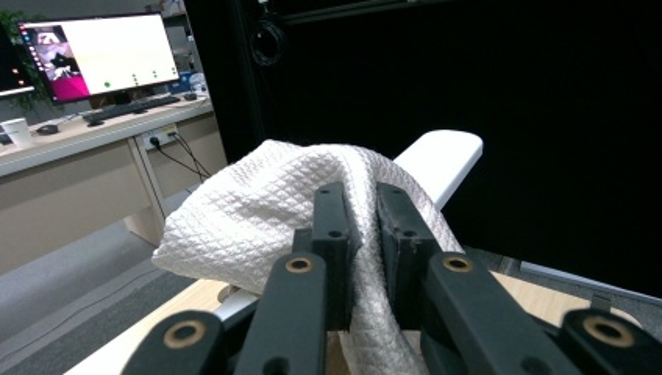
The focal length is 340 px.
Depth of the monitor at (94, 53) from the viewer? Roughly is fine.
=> 1.6 m
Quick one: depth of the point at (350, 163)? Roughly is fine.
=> 0.1 m
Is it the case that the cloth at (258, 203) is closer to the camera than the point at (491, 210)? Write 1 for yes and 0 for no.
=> 1
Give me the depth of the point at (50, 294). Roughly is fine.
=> 1.7 m
